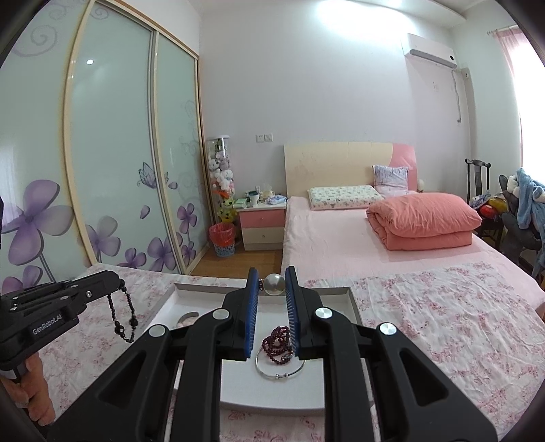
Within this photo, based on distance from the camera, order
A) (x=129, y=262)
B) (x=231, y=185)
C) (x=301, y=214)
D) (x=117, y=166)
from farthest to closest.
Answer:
(x=231, y=185), (x=301, y=214), (x=129, y=262), (x=117, y=166)

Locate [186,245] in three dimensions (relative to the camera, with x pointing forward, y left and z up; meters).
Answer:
(1.792, 0.773, -0.221)

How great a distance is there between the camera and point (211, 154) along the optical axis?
6.639 ft

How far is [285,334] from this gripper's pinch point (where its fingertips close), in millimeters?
187

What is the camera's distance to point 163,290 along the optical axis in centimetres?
39.8

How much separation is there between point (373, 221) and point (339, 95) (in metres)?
1.427

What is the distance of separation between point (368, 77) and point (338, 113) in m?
0.597

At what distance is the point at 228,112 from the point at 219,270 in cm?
163.9

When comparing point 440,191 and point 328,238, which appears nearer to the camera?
point 328,238

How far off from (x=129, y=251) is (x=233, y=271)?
3.052 feet

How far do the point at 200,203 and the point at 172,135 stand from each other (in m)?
0.791

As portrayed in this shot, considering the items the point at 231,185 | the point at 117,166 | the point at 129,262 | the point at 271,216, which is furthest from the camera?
the point at 231,185

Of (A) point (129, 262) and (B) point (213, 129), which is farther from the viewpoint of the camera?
(B) point (213, 129)

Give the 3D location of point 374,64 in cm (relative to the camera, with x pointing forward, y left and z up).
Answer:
(164.8, -114.0, 175.6)

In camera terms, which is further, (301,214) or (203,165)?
(203,165)

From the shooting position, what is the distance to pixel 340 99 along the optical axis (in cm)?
186.0

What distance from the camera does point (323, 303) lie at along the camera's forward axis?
0.324 meters

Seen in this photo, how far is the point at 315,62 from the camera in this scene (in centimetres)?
174.3

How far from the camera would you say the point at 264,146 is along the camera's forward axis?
2.120 meters

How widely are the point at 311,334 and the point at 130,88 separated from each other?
164.2 centimetres

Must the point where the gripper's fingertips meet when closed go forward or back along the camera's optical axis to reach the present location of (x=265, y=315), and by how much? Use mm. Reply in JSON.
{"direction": "forward", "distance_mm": 192}

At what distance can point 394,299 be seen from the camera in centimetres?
31.1

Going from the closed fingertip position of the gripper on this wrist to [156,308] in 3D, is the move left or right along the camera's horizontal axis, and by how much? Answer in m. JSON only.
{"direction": "left", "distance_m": 0.201}

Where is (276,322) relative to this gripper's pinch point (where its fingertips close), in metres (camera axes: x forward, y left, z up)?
(0.174, -0.006, -0.124)

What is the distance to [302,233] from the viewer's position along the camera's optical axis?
54.14 inches

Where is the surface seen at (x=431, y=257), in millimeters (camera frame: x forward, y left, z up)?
(892, -868, -200)

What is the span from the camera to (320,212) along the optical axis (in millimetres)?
1685
